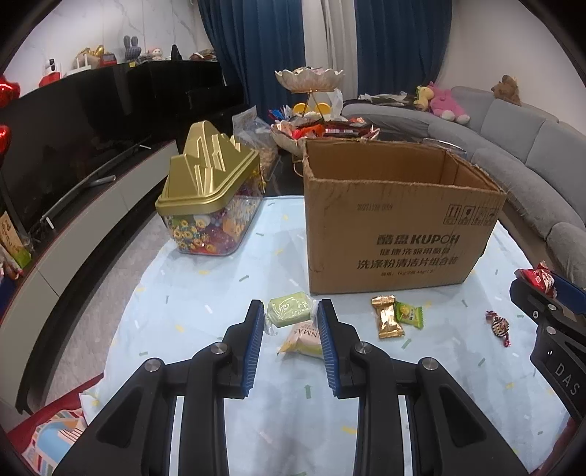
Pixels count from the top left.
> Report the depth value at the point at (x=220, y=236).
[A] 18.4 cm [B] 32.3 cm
[B] 32.3 cm
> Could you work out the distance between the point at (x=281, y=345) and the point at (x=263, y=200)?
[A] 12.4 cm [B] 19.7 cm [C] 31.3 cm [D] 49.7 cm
[C] 31.3 cm
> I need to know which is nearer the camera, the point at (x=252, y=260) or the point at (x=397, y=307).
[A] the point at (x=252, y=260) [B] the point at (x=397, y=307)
[B] the point at (x=397, y=307)
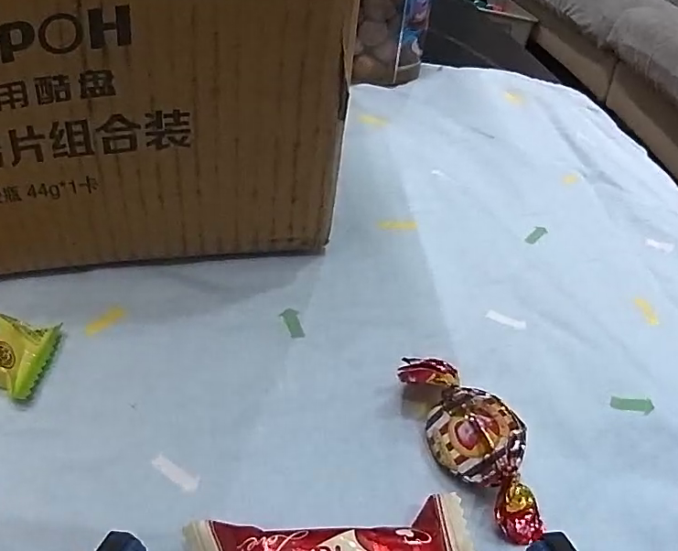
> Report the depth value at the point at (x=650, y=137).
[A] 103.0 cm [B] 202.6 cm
[A] 103.0 cm
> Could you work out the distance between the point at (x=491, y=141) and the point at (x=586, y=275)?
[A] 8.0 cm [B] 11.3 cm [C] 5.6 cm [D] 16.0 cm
[B] 11.3 cm
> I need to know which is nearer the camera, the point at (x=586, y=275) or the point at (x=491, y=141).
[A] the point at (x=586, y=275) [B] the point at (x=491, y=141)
[A] the point at (x=586, y=275)
